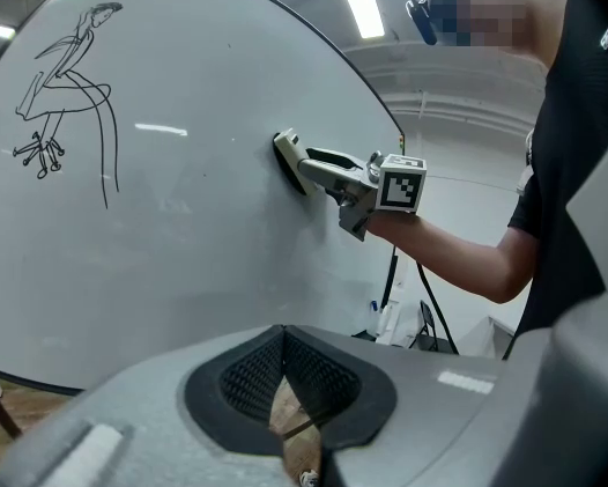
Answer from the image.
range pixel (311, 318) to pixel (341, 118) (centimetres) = 52.0
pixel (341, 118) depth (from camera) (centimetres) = 40.6
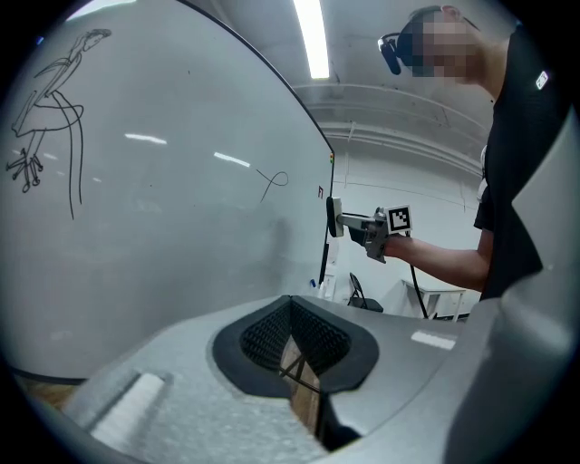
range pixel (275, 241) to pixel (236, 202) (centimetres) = 17.7
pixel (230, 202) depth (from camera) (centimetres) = 28.5
